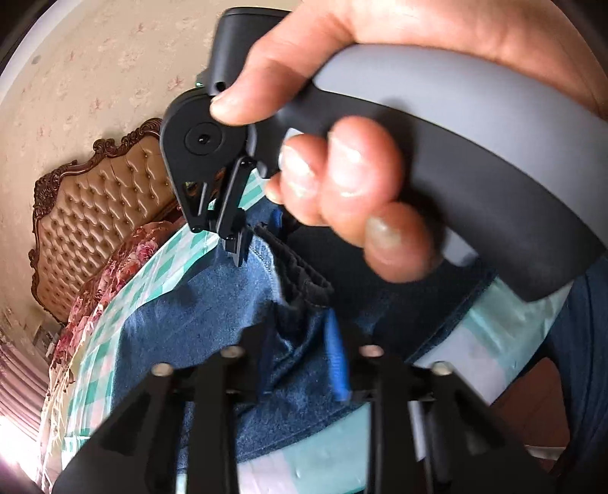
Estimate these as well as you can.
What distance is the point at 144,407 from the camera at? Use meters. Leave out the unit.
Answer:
0.051
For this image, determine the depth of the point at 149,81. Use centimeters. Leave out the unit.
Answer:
100.9
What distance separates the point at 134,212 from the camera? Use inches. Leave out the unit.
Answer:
51.4
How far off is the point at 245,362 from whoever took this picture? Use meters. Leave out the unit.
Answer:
0.076
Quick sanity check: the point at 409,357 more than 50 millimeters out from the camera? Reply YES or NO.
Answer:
YES
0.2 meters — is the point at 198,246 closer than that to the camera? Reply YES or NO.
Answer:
NO
